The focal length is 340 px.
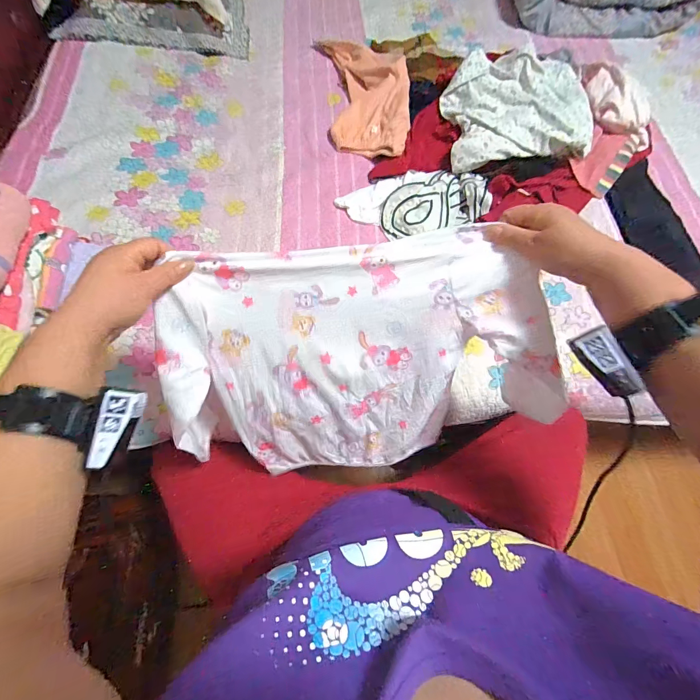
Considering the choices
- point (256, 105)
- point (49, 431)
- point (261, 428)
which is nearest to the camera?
point (49, 431)

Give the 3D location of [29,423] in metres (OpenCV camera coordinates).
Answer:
(-0.246, 0.057, 0.265)

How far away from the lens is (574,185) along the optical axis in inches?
28.83

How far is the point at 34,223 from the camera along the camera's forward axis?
0.556 metres

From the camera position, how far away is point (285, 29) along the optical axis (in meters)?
0.958

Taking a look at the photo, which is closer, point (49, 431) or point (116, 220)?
point (49, 431)

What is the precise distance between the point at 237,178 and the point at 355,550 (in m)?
0.782

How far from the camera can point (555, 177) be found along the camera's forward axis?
0.725 m

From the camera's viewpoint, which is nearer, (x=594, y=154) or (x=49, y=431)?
(x=49, y=431)

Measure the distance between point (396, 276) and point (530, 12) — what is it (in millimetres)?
1098

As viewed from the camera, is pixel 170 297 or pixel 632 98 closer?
pixel 170 297

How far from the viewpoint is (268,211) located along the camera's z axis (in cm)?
75.0

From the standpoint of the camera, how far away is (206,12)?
0.881m

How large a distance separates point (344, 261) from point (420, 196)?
1.471 ft

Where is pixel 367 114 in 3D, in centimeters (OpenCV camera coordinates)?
(4.3, -56.7, 83.0)

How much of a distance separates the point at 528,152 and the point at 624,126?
0.234m

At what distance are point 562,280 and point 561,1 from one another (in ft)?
3.453

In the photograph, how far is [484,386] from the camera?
64.4cm

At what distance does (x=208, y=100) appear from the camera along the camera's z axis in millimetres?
868

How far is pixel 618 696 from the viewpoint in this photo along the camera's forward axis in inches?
6.98

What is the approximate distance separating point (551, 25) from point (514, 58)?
1.436 feet

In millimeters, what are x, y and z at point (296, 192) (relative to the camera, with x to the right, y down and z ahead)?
(-120, -354, 772)

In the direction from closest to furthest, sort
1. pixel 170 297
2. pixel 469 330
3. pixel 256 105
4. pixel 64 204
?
pixel 170 297, pixel 469 330, pixel 64 204, pixel 256 105
